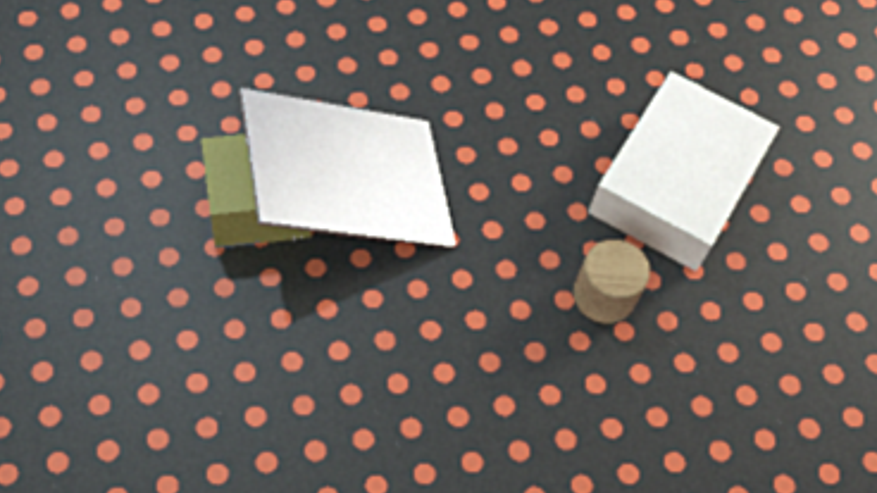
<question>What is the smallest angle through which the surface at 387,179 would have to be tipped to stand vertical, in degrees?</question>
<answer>64</answer>
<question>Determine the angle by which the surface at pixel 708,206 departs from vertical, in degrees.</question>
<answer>90</answer>
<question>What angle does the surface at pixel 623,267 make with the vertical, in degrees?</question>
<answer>90</answer>
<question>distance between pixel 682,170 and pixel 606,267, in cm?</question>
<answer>13</answer>
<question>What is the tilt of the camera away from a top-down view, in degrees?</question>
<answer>29</answer>
